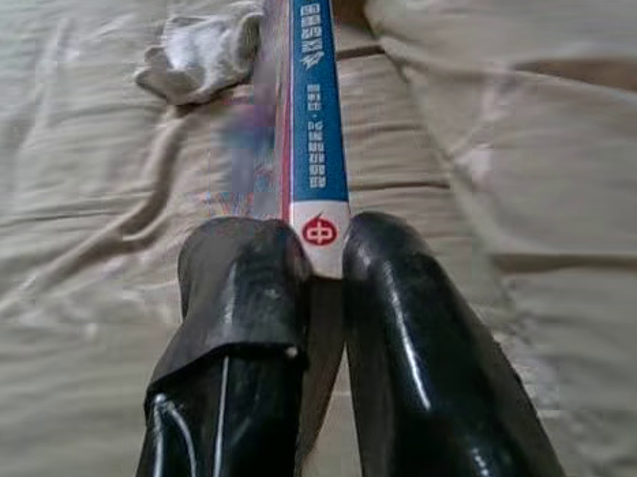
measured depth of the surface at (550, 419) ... 0.352 m
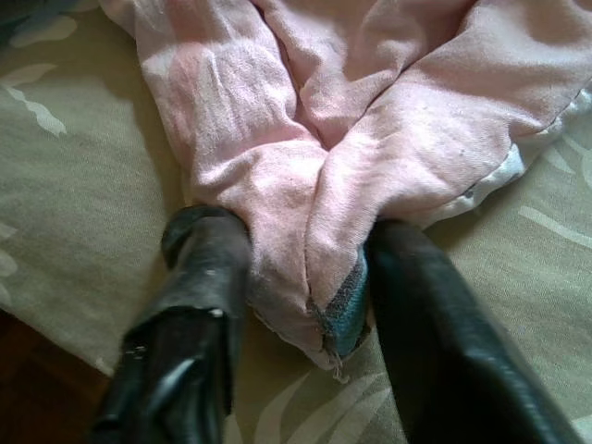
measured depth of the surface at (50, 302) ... 0.130 m
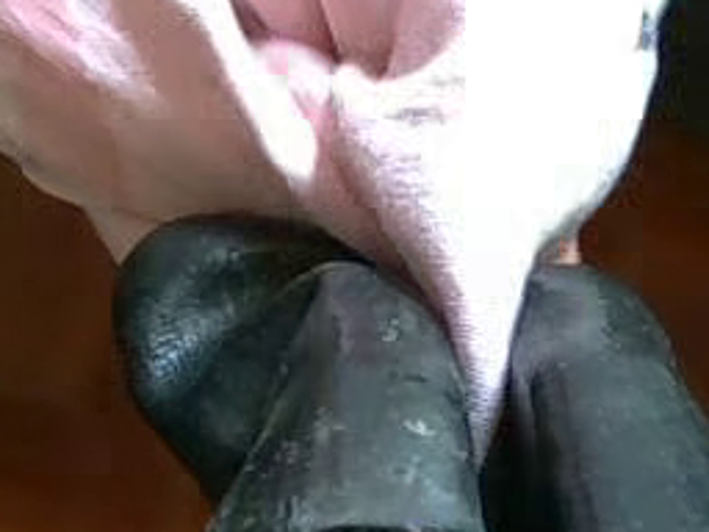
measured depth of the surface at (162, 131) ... 0.103 m
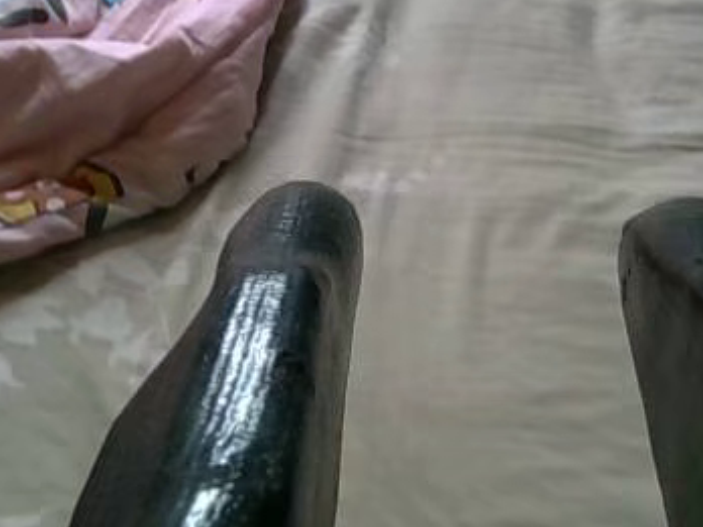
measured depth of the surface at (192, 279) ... 0.461 m
